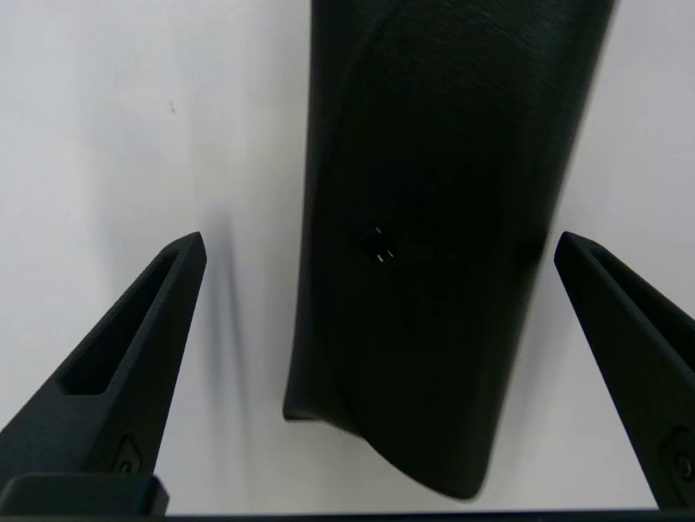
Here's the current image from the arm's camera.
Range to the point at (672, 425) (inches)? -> Around 3.1 inches.
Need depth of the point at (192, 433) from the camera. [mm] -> I'd estimate 181 millimetres.
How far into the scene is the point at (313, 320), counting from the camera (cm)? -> It's 13.3 centimetres away.
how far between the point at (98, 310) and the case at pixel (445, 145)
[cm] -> It comes to 12.6 centimetres.
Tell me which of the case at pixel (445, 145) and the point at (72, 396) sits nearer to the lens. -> The point at (72, 396).
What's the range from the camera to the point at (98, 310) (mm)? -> Looks like 158 millimetres.
